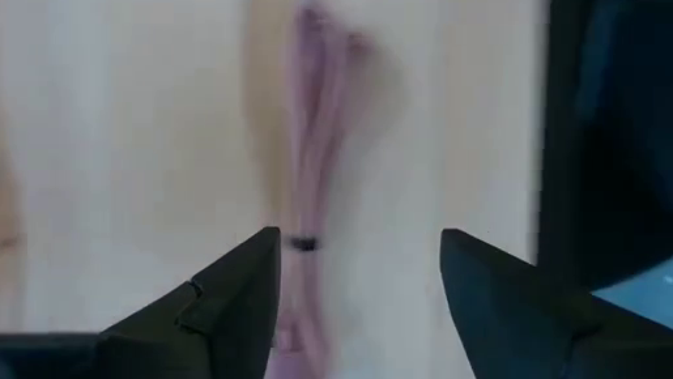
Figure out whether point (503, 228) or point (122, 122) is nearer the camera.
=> Point (122, 122).
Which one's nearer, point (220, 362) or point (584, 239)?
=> Point (220, 362).
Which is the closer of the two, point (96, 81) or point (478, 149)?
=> Point (96, 81).
